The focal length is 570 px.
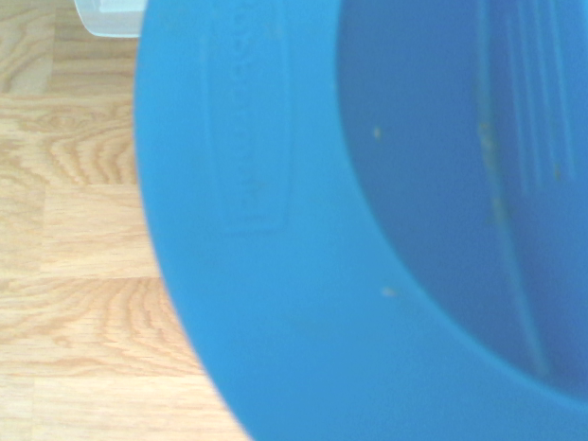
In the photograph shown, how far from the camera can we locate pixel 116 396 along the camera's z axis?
297 mm

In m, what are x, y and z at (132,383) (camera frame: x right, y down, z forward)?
(-0.083, 0.083, 0.297)

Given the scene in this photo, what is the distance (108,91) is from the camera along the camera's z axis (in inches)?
12.48

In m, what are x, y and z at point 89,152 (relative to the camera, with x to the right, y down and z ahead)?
(-0.110, -0.037, 0.312)

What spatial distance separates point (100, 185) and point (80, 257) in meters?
0.040

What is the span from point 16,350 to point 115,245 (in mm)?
72

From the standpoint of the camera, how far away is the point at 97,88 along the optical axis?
0.317m

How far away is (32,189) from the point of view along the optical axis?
0.309m

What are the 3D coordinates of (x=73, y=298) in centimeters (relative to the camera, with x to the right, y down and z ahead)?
(-11.5, 4.1, 30.2)

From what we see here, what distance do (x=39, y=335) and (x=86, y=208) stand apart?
6.9cm

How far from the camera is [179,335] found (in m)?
0.300

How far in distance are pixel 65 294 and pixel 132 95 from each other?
0.369 ft

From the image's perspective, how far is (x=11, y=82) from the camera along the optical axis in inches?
12.46

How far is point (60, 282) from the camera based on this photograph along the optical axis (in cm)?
30.3

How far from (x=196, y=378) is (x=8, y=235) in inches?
4.90

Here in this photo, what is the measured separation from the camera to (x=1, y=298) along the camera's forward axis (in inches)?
11.89

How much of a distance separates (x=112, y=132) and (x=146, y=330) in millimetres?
108

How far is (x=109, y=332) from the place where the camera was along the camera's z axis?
0.300 meters
